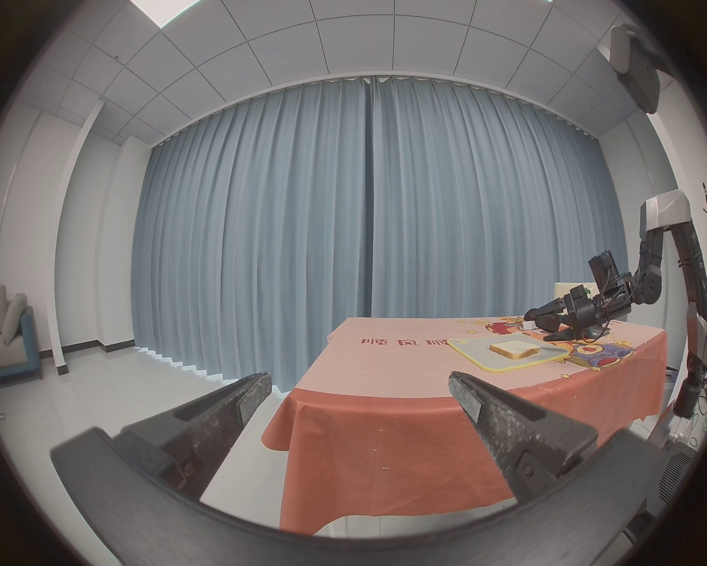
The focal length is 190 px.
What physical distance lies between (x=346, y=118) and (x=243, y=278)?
1.577 metres

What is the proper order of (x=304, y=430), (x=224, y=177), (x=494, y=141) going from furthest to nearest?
(x=224, y=177), (x=494, y=141), (x=304, y=430)

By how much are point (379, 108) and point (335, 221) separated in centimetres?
109.7

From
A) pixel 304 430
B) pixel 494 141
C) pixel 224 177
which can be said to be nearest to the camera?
pixel 304 430

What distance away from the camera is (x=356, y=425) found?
203 mm

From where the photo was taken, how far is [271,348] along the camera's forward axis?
1378mm

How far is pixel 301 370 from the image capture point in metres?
1.327

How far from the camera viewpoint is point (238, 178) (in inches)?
55.09

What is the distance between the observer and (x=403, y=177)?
48.42 inches

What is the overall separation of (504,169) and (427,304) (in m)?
1.294

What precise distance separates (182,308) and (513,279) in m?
2.836

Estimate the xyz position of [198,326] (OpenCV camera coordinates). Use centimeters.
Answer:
(-141.7, 40.6, 143.3)

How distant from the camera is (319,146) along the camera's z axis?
1.323 metres

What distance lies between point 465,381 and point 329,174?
1.501m

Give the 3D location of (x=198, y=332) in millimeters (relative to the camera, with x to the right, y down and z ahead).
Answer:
(-1426, 467, 1434)

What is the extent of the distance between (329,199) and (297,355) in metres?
1.167

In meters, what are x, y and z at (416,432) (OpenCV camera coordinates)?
(0.078, 0.186, 0.193)

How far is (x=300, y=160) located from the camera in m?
1.340

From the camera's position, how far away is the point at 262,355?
1368 mm

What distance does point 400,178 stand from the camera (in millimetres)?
1246

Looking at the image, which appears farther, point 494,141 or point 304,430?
point 494,141

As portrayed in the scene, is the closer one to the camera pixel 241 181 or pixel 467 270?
pixel 467 270
